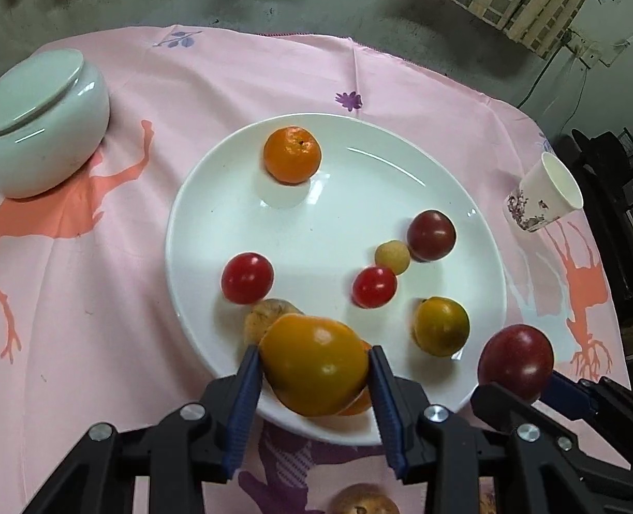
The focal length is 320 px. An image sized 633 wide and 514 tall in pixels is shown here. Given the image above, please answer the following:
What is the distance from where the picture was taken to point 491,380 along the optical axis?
0.400 ft

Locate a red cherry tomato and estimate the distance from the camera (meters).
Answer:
(248, 277), 0.179 meters

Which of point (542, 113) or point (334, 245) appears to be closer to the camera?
point (334, 245)

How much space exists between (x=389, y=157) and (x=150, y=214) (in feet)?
0.680

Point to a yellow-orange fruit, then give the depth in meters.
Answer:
[313, 363], 0.103 meters

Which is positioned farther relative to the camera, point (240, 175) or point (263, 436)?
point (240, 175)

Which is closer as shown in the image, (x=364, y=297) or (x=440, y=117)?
(x=364, y=297)

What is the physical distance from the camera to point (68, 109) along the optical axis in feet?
0.531

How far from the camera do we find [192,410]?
0.246ft

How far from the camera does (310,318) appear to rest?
116mm

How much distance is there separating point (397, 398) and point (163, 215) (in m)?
0.198

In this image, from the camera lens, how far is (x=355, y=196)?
262 millimetres

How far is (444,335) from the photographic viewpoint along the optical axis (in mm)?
194

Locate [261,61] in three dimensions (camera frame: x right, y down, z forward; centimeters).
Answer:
(-6.3, -22.8, 31.5)

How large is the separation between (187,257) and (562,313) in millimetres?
376

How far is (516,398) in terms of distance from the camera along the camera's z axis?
0.330ft

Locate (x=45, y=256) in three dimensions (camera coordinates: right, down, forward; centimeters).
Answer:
(-19.8, -0.4, 17.0)

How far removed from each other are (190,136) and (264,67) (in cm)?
13.7

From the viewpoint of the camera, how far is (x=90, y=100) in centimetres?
18.1

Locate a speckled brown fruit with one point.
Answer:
[264, 318]
